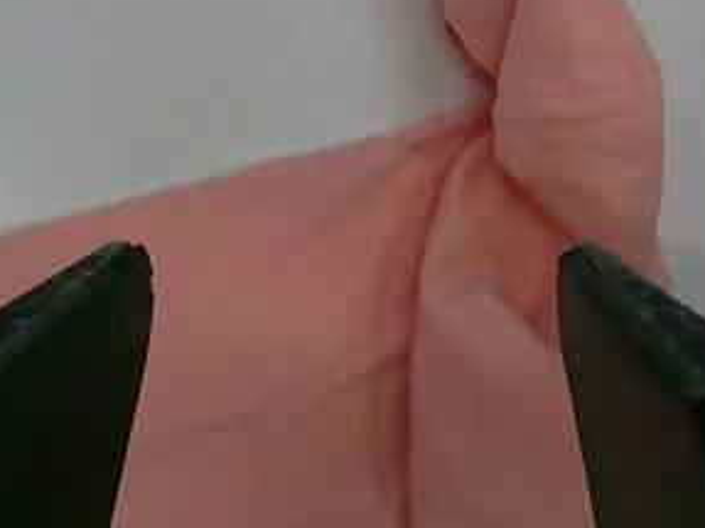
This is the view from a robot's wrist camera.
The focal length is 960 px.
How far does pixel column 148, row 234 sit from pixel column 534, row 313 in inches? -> 6.7
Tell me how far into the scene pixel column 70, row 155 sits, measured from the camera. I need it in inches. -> 15.1
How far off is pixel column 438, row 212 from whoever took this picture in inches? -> 17.0
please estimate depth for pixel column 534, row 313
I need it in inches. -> 17.0
